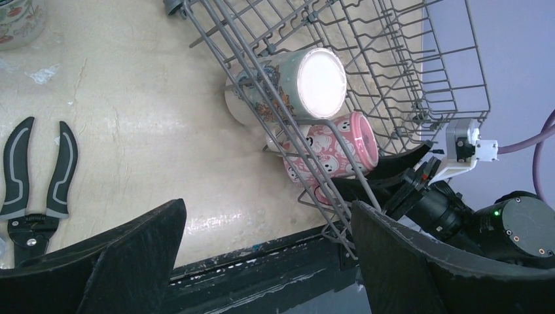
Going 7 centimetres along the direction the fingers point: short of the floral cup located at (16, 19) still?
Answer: Yep
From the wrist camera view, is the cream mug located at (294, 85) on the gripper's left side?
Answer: Nope
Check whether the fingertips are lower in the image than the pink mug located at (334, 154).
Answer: Yep.
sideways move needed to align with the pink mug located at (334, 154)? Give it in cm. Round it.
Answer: Measured left/right from the fingertips, the pink mug located at (334, 154) sits 8 centimetres to the right.
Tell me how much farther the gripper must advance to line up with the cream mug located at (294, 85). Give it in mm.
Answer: In the pointing direction, the distance still to close between the jaws and the cream mug located at (294, 85) is 160 millimetres.
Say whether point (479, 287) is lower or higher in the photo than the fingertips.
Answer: In the photo, point (479, 287) appears lower than the fingertips.
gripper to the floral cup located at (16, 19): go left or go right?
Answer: In this image, the floral cup located at (16, 19) sits on the gripper's left.
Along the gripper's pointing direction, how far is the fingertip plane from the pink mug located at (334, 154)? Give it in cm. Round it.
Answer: The remaining forward travel before the fingers are even with the pink mug located at (334, 154) is 17 centimetres.
